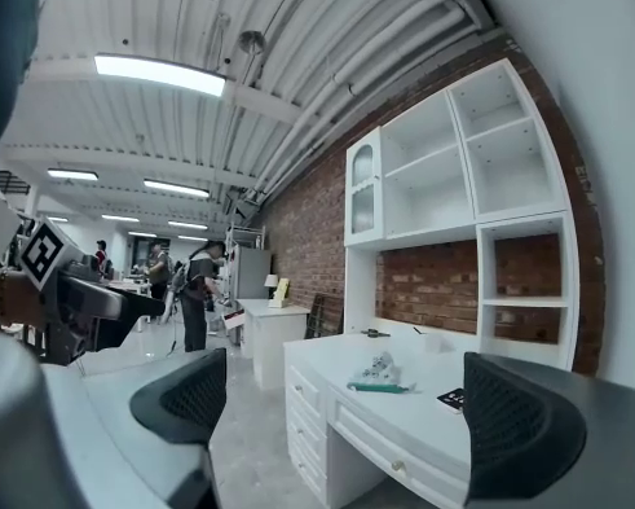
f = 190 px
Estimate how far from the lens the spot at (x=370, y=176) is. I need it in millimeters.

I'd say 986 mm.

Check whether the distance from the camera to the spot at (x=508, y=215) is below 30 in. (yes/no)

Yes

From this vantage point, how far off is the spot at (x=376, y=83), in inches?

Roughly 47.7 in.

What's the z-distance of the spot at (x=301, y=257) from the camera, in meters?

The depth is 2.329 m.

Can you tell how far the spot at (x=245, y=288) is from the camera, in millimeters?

2918 mm, roughly.

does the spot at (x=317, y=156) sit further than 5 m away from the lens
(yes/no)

No

